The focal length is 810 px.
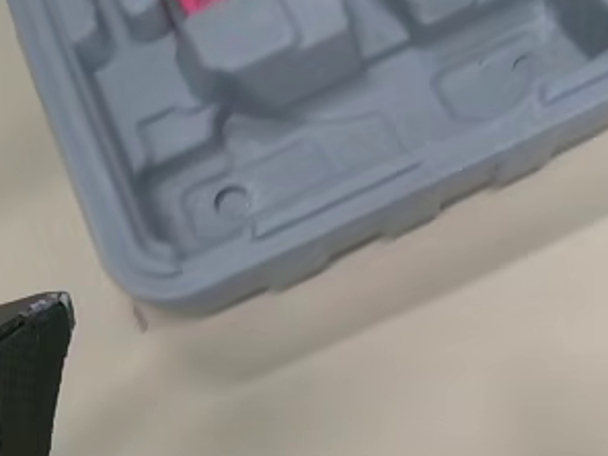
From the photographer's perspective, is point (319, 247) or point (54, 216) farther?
point (54, 216)

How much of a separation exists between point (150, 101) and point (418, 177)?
2.50 inches

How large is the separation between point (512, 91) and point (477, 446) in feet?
0.259

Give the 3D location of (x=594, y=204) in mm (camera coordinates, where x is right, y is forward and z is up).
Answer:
(59, 167, 5)

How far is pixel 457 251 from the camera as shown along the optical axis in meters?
0.166

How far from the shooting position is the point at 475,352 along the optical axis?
15.7cm

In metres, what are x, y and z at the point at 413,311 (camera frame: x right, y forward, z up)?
(0.022, 0.162, -0.016)

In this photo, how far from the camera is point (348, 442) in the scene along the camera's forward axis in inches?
6.05

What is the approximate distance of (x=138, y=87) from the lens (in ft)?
0.598

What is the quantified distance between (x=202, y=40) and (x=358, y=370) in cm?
7.9

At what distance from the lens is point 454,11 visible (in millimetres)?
177

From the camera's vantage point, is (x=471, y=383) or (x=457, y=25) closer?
(x=471, y=383)

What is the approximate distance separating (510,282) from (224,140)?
2.62 inches

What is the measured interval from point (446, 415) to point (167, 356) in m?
0.057

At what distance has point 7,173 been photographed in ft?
0.622

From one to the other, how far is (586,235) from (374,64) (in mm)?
57

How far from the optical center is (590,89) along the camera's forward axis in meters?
0.159

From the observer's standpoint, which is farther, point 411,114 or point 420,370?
point 411,114

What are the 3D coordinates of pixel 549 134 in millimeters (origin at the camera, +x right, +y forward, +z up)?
(48, 159, 18)

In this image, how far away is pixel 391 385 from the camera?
15.7 cm

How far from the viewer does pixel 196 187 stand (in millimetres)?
173
